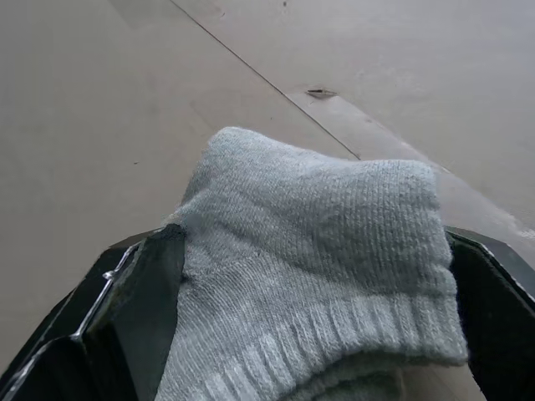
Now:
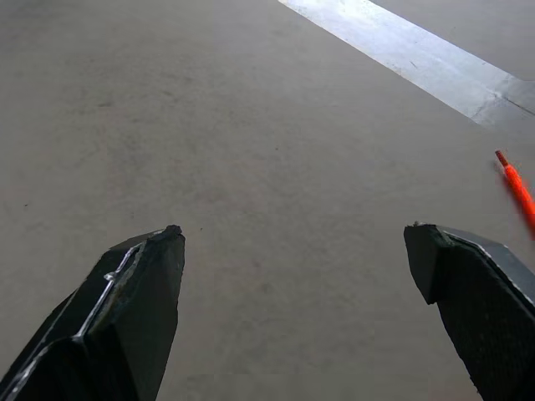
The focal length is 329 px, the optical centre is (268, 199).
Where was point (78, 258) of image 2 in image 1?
out of view
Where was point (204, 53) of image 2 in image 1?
out of view
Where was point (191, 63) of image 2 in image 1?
out of view
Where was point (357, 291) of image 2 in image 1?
out of view
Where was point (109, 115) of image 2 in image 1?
out of view
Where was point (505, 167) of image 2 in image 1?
out of view
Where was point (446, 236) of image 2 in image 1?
on the gripper
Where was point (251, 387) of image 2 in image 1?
out of view
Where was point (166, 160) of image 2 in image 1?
out of view
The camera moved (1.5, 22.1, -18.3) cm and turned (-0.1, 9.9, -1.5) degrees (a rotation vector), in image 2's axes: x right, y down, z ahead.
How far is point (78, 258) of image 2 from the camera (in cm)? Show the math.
Same point in image 1: out of view, so can't triangulate
Depth by eye ≈ 16.0 cm
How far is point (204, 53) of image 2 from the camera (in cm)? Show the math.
Same point in image 1: out of view, so can't triangulate
Depth by eye ≈ 23.8 cm
